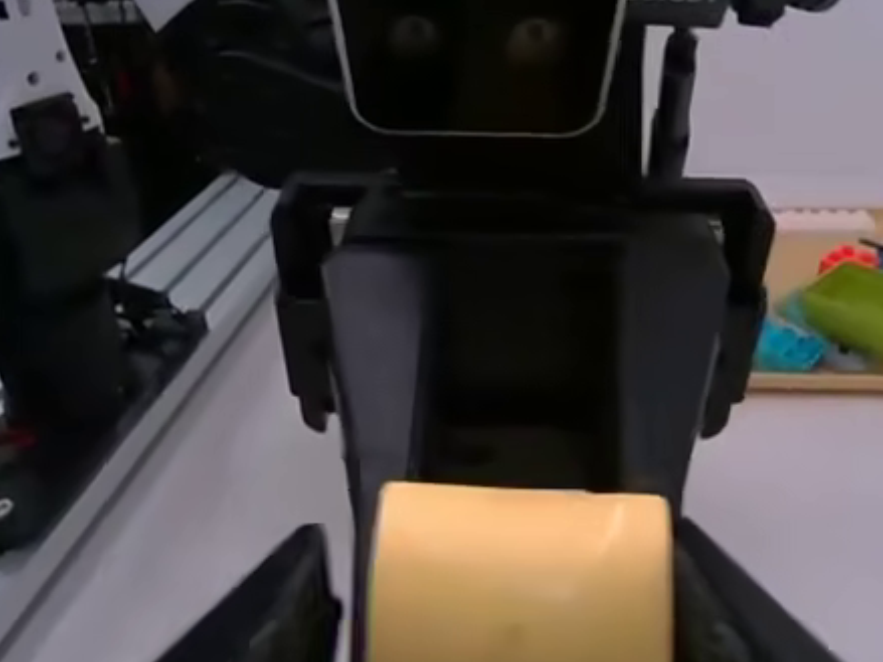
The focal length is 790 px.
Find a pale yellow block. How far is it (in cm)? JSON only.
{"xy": [517, 602], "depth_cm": 8.2}
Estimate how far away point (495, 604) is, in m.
0.082
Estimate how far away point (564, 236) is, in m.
0.143
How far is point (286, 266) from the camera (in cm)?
16.1
